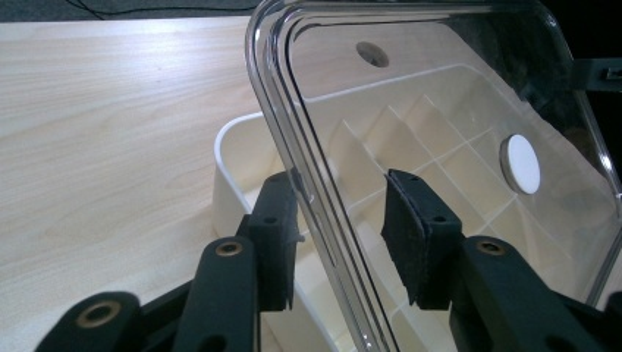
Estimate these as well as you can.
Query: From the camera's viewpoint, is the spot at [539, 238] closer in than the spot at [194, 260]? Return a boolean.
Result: False
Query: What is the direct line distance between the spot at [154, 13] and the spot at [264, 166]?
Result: It comes to 52.3 inches.
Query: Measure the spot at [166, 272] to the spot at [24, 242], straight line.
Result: It's about 3.0 inches.
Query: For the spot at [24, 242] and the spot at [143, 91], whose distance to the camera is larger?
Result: The spot at [143, 91] is further away.
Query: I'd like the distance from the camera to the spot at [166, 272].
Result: Approximately 7.5 inches.
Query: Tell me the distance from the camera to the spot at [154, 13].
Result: Roughly 49.0 inches from the viewpoint.
